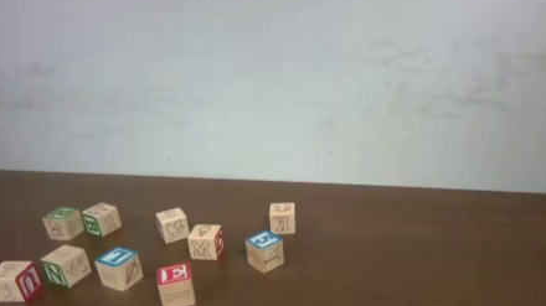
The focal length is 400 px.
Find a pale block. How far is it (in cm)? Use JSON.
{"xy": [118, 265], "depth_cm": 39.6}
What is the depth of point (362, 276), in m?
0.422
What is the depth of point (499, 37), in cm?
50.9
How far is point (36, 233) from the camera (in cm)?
51.6
